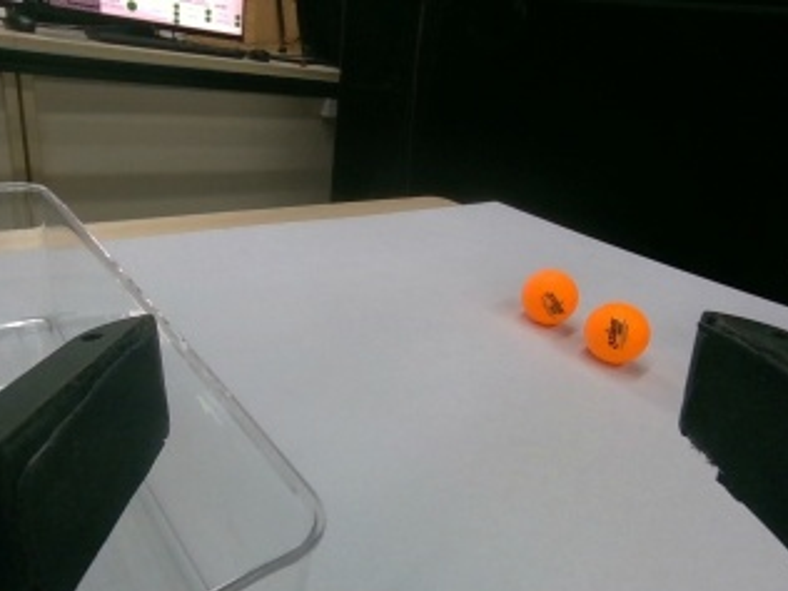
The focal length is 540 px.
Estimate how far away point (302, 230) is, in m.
0.501
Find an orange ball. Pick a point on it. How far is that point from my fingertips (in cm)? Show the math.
Where the fingertips would meet: at (415, 335), depth ≈ 11.4 cm
Orange ball: at (617, 330), depth ≈ 34.0 cm
Ahead = object depth − fingertip depth = 34.0 − 11.4 = 22.6 cm
Right of the fingertips ≈ 14.6 cm
Down from the fingertips ≈ 1.2 cm
Distance = √(ahead² + right² + down²) = √(22.6² + 14.6² + 1.2²) = 26.9 cm
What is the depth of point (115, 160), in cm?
146.4
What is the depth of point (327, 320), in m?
0.355
